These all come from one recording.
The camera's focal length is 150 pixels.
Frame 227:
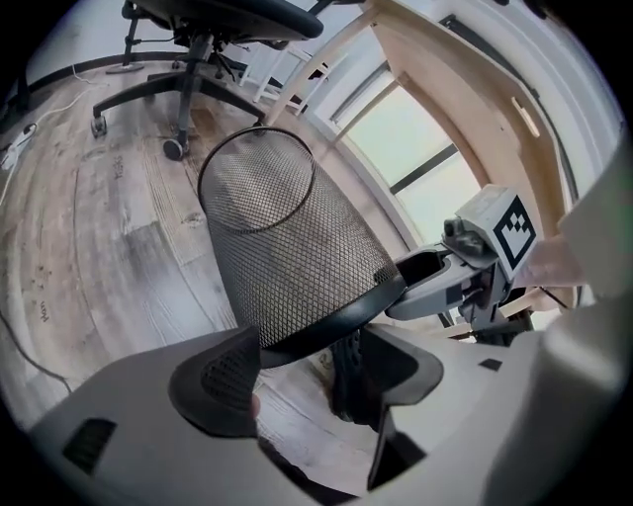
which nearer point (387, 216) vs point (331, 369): Point (331, 369).
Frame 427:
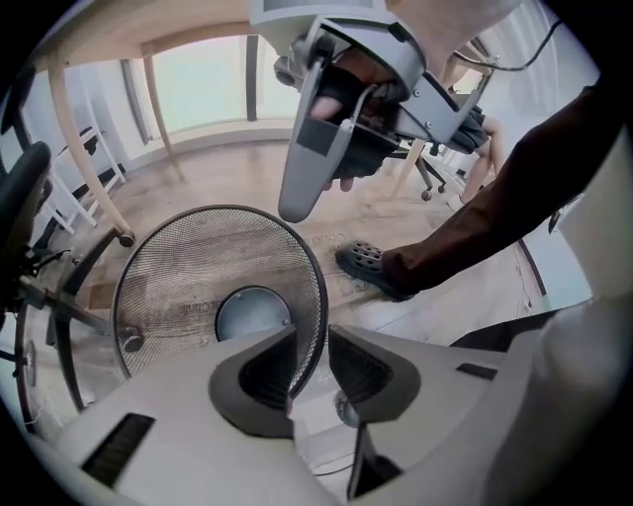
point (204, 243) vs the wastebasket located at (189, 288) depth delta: 8 cm.
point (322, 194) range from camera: 63 cm.
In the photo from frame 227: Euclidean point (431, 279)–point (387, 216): 105 cm.
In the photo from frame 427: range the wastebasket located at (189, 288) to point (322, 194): 60 cm.
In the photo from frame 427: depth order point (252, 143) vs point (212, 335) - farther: Point (252, 143).
